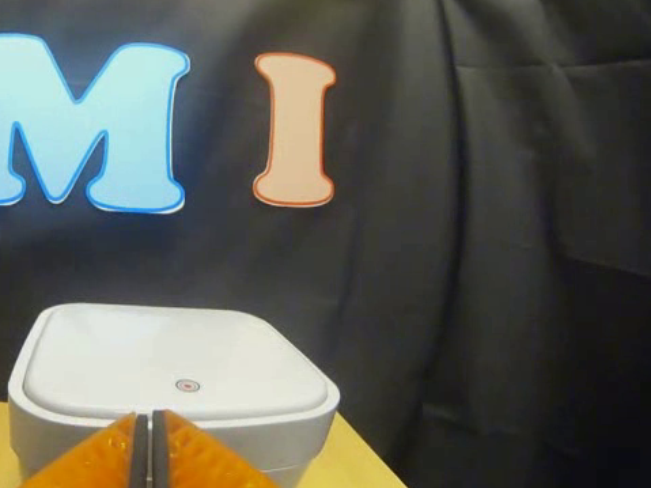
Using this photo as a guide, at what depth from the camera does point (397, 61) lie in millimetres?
829

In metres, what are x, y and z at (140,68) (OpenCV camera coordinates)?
(-0.265, -0.312, 0.577)

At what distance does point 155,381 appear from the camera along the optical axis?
8.95 inches

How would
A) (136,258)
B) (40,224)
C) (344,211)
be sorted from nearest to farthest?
1. (40,224)
2. (136,258)
3. (344,211)

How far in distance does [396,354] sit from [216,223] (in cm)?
47.4

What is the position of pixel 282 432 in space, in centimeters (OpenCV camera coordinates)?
(-1.6, 12.2, 23.1)

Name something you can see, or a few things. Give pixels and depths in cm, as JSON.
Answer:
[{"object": "black cloth wall", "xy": [488, 246], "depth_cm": 83.0}, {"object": "white garbage bin", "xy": [173, 396], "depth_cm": 21.5}]

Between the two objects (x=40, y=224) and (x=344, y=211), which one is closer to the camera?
(x=40, y=224)

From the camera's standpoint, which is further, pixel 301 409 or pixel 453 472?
pixel 453 472

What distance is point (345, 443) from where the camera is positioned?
26.28 inches

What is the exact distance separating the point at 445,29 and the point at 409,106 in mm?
268

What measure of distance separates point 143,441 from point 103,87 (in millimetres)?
608

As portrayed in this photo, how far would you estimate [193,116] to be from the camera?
63.1 cm

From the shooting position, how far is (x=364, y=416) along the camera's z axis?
85.7 cm

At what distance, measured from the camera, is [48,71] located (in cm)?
50.2

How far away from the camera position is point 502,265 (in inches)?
31.95

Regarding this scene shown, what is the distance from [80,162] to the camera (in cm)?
54.0

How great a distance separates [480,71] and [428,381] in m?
0.725
